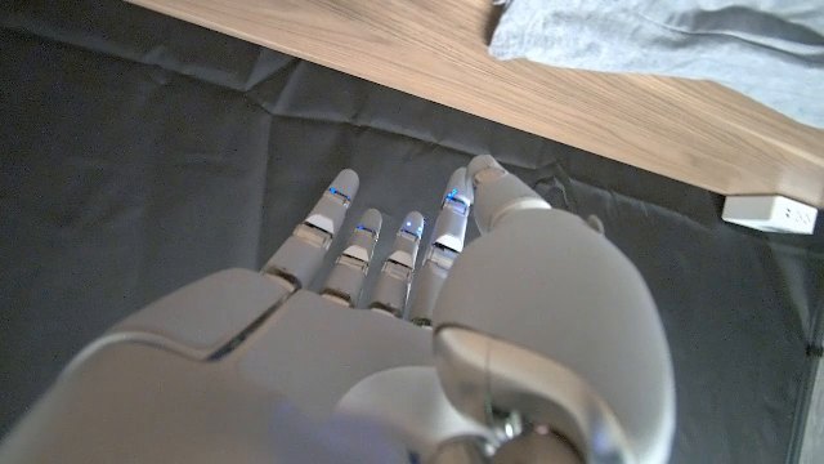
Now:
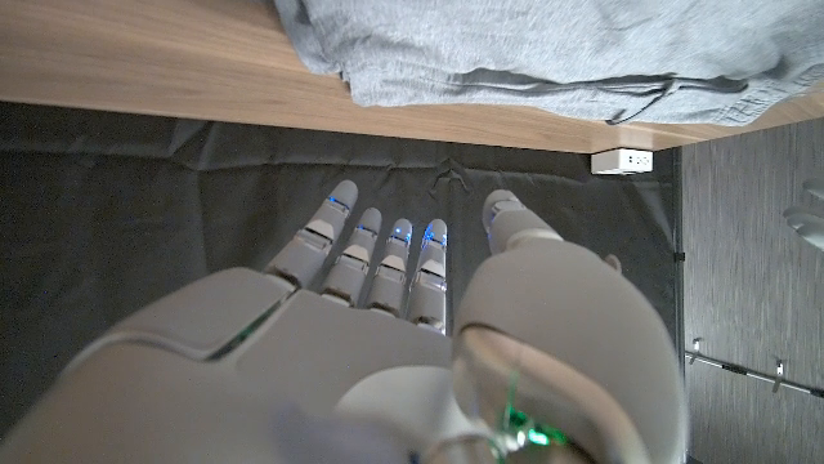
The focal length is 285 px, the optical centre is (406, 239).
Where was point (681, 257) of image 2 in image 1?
[818, 351]
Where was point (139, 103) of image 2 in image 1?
[226, 17]
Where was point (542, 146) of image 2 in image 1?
[673, 172]
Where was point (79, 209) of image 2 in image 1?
[142, 128]
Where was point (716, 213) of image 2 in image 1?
out of view
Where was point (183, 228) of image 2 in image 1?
[244, 176]
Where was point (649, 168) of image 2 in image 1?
[809, 230]
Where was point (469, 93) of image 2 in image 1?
[700, 47]
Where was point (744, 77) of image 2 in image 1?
out of view
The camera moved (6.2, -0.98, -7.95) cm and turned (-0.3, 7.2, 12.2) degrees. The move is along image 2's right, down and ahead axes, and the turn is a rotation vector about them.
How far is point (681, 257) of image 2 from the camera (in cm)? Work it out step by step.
Match in image 1: (818, 351)
Lens distortion: small, but non-square pixels can throw off triangulation
Estimated depth ≈ 86.8 cm
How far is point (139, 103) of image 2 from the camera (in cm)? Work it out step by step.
Match in image 1: (226, 17)
Lens distortion: small, but non-square pixels can throw off triangulation
Estimated depth ≈ 32.0 cm
